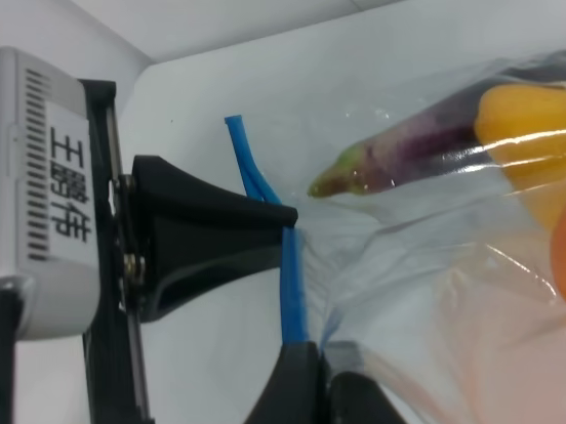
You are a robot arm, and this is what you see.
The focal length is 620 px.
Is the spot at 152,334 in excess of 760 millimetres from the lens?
Nope
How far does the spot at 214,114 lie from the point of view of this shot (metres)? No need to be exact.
It's about 0.61 metres away.
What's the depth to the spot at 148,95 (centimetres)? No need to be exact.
73 centimetres, roughly.
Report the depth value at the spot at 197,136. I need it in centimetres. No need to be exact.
The camera is 62 centimetres from the spot at 197,136.
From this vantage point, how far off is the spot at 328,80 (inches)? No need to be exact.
Roughly 20 inches from the viewpoint.
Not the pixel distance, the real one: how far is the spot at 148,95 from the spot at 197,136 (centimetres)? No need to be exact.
approx 14 centimetres
